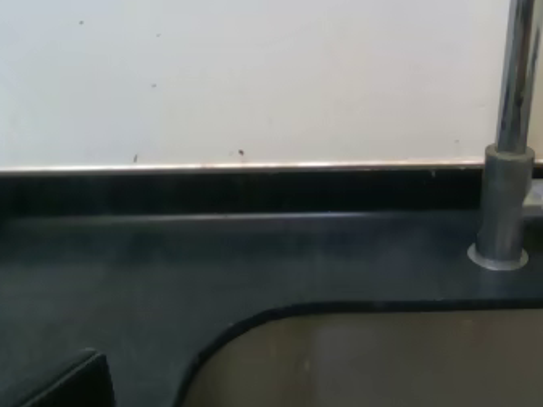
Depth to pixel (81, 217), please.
~560 mm
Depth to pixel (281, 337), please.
~387 mm
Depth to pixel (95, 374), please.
~101 mm
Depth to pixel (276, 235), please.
~493 mm
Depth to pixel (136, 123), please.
~529 mm
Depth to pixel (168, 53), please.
~497 mm
